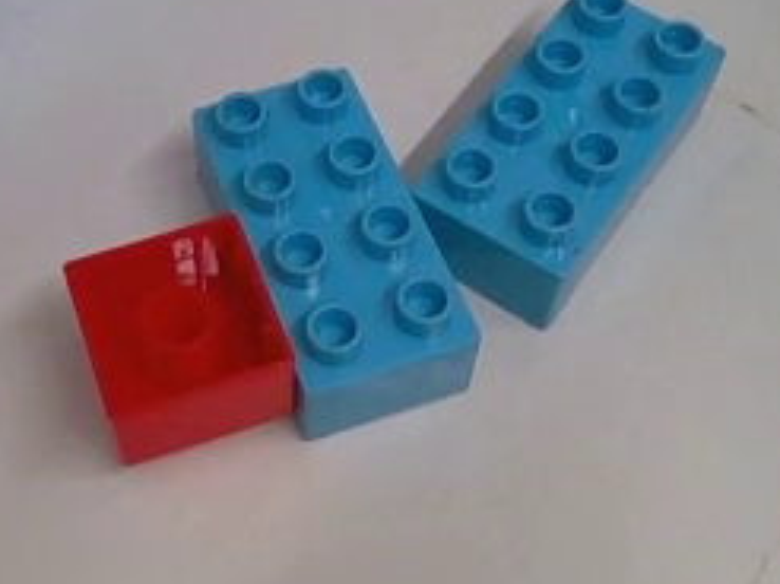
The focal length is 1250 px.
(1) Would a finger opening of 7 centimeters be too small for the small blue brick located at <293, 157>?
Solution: no
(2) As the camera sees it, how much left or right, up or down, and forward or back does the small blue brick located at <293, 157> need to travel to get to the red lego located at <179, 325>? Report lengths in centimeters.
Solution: left by 2.0, down by 3.0, back by 2.1
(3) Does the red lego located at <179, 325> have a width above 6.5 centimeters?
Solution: no
